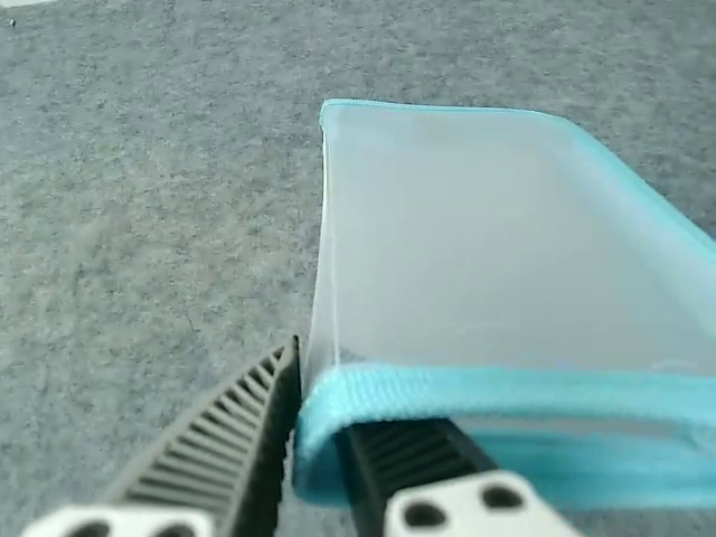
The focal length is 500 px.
the spot at pixel [46, 75] z distance from camera (mm) ... 307
camera range to the spot at pixel [561, 106] (mm) ... 271
the spot at pixel [581, 120] farther than the spot at pixel [94, 313] by (mm) ... 41
distant one of the spot at pixel [150, 228], the spot at pixel [184, 386] ... spot at pixel [150, 228]
the spot at pixel [233, 229] camera distance (mm) ... 239
straight-line distance the spot at pixel [46, 75] to the spot at pixel [581, 120] (mm) ... 311
